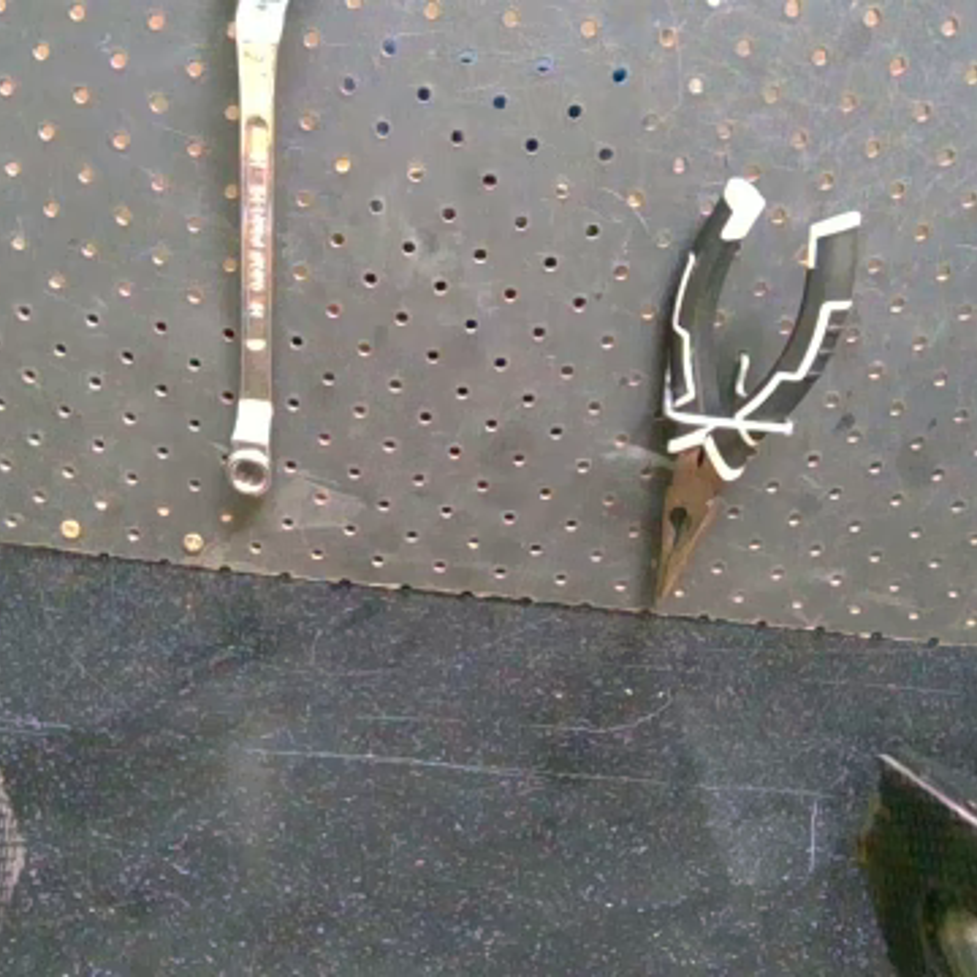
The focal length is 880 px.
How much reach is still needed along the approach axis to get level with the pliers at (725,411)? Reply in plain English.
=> In the pointing direction, the distance still to close between the jaws and the pliers at (725,411) is 244 millimetres.
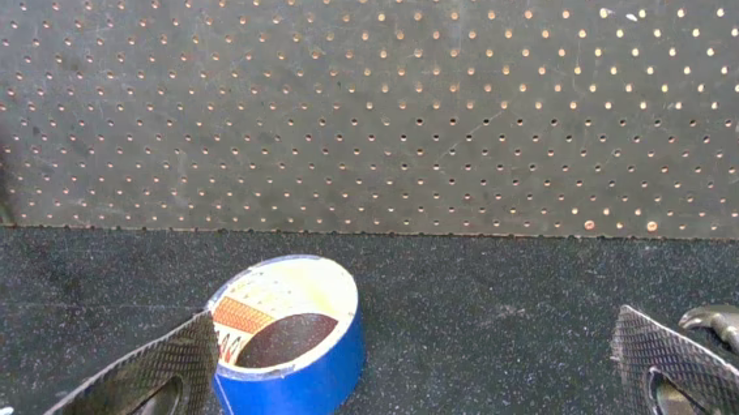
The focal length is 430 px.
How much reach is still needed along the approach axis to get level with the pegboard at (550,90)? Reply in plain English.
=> In the pointing direction, the distance still to close between the jaws and the pegboard at (550,90) is 234 millimetres.
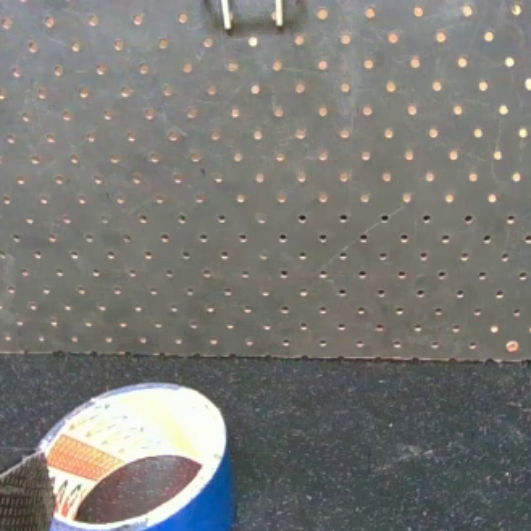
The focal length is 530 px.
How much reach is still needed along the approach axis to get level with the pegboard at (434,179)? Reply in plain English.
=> In the pointing direction, the distance still to close between the jaws and the pegboard at (434,179) is 235 millimetres.
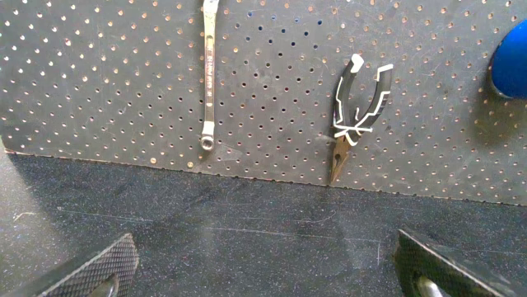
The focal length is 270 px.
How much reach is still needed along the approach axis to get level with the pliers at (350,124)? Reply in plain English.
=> In the pointing direction, the distance still to close between the jaws and the pliers at (350,124) is 242 millimetres.
